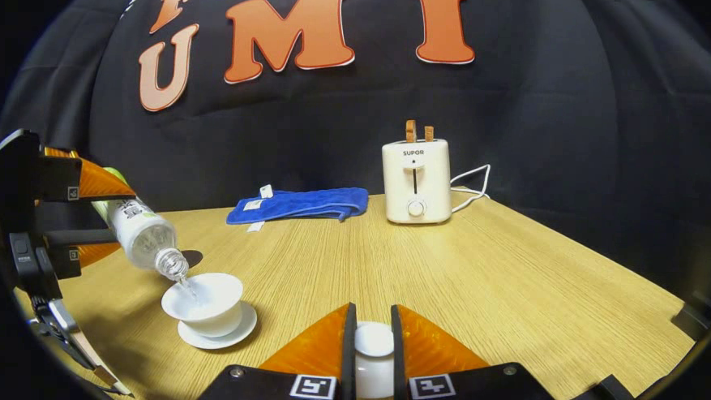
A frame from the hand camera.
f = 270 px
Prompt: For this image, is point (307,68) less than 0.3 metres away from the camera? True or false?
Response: False

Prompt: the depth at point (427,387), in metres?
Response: 0.06

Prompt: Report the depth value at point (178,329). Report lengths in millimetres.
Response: 178

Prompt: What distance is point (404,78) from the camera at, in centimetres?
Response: 62

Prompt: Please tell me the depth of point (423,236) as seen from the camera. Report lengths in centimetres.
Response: 43

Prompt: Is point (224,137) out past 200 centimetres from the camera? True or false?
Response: False

